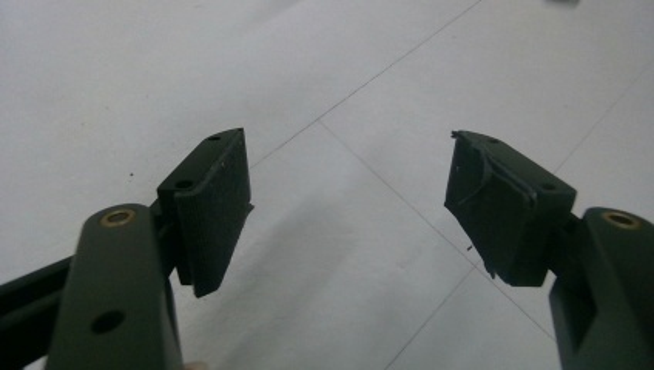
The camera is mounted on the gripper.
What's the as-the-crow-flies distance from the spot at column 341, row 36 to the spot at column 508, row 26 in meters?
0.095
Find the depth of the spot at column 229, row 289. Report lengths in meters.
0.125
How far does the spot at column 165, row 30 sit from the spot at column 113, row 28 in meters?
0.028
